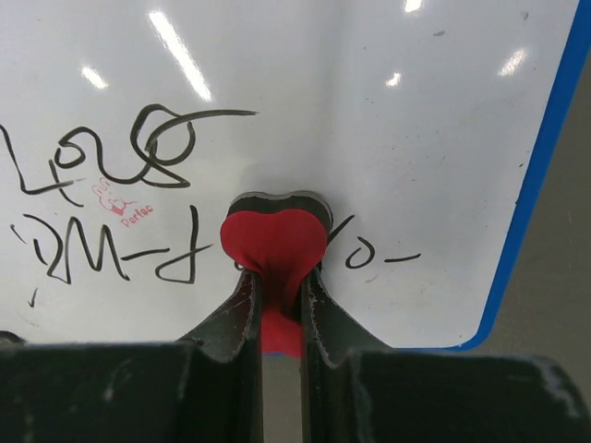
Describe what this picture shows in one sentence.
A dark gripper holds a red and black object against a blue-edged whiteboard with black handwriting and a small red drawing on it.
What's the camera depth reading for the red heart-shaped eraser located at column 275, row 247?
129 mm
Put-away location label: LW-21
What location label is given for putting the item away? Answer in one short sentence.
The put-away location label is LW-21.
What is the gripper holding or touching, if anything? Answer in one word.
Eraser
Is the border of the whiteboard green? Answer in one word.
No
